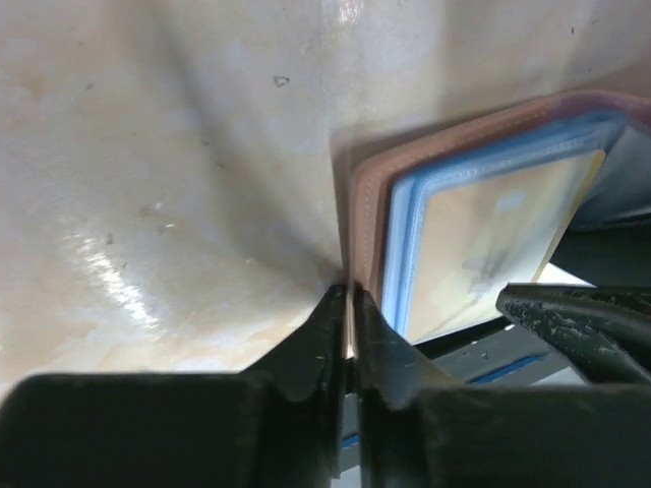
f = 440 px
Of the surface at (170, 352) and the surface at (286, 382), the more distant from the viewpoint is the surface at (170, 352).
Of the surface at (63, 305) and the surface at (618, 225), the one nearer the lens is the surface at (63, 305).
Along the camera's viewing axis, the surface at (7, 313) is 0.107 m out.
